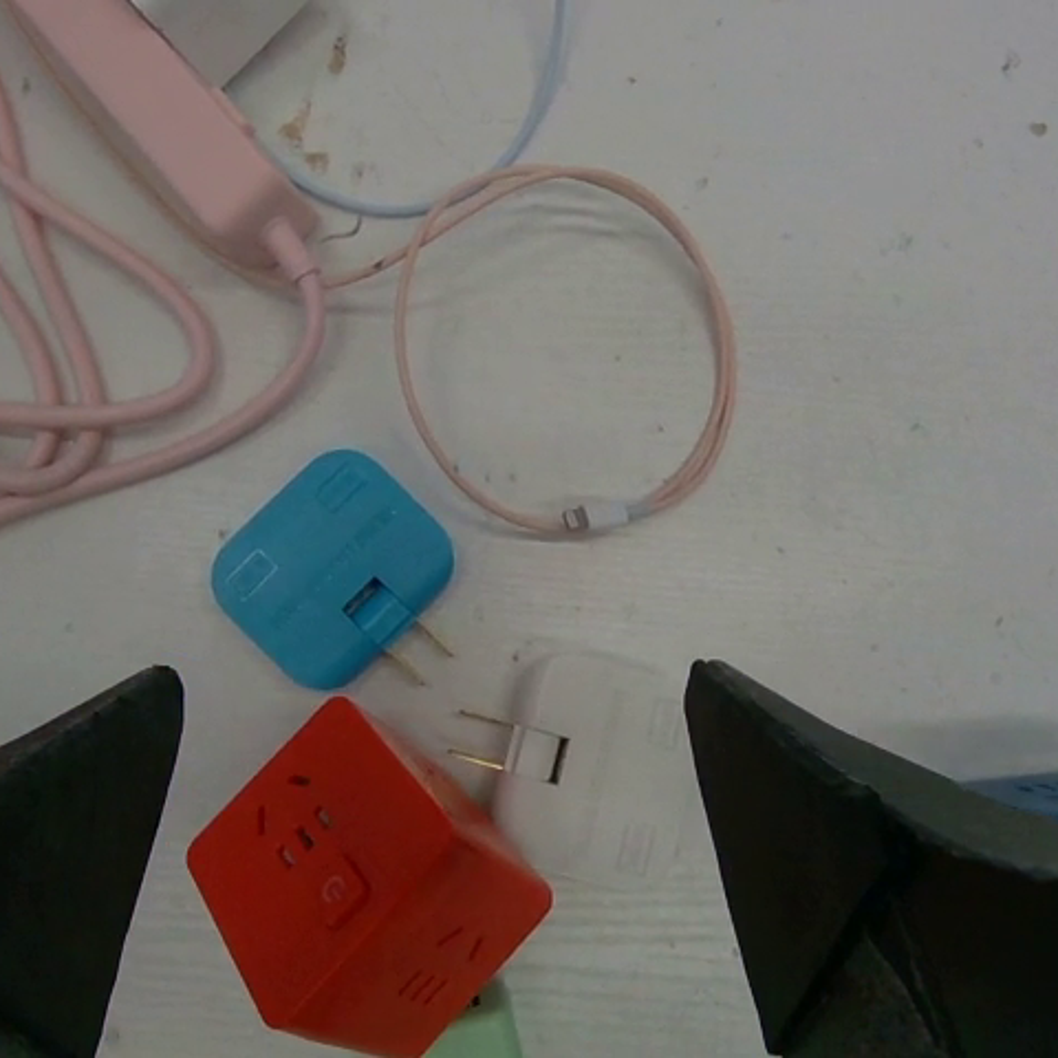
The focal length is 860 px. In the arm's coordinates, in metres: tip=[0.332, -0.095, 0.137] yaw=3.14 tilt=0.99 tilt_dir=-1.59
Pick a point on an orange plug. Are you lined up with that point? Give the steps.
Orange plug: at (369, 898)
Where the gripper would land if it went straight down: (440, 673)
Offset right in the picture ≈ -0.015 m
Offset up in the picture ≈ -0.049 m
Picture right, in the arm's axes = (cos(yaw), sin(yaw)) = (cos(3.14), sin(3.14)) = (-1.000, 0.002)
Picture up, in the arm's axes = (-sin(yaw), cos(yaw)) = (-0.002, -1.000)
Move = offset right · picture right + offset up · picture up = -0.015 · (-1.000, 0.002) + (-0.049) · (-0.002, -1.000) = (0.015, 0.049) m
Goal = tip + move = (0.332, -0.095) + (0.015, 0.049) = (0.347, -0.046) m
Length of the move = √(0.015² + 0.049²) = 0.051 m
Lined up (within 0.02 m)? 0.051 ≥ 0.02, so no
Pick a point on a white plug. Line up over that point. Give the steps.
White plug: at (594, 792)
Where the gripper would land if it went straight down: (440, 673)
Offset right in the picture ≈ 0.046 m
Offset up in the picture ≈ -0.035 m
Picture right, in the arm's axes = (cos(yaw), sin(yaw)) = (cos(3.14), sin(3.14)) = (-1.000, 0.002)
Picture up, in the arm's axes = (-sin(yaw), cos(yaw)) = (-0.002, -1.000)
Move = offset right · picture right + offset up · picture up = 0.046 · (-1.000, 0.002) + (-0.035) · (-0.002, -1.000) = (-0.046, 0.035) m
Goal = tip + move = (0.332, -0.095) + (-0.046, 0.035) = (0.286, -0.060) m
Length of the move = √((-0.046)² + 0.035²) = 0.058 m
Lined up to begin with (within 0.02 m)? 0.058 ≥ 0.02, so no
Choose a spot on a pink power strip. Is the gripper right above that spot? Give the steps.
Pink power strip: at (168, 120)
Where the gripper would land if it went straight down: (440, 673)
Offset right in the picture ≈ -0.079 m
Offset up in the picture ≈ 0.159 m
Picture right, in the arm's axes = (cos(yaw), sin(yaw)) = (cos(3.14), sin(3.14)) = (-1.000, 0.002)
Picture up, in the arm's axes = (-sin(yaw), cos(yaw)) = (-0.002, -1.000)
Move = offset right · picture right + offset up · picture up = -0.079 · (-1.000, 0.002) + 0.159 · (-0.002, -1.000) = (0.079, -0.159) m
Goal = tip + move = (0.332, -0.095) + (0.079, -0.159) = (0.411, -0.254) m
Length of the move = √(0.079² + (-0.159)²) = 0.178 m
Lined up (within 0.02 m)? 0.178 ≥ 0.02, so no
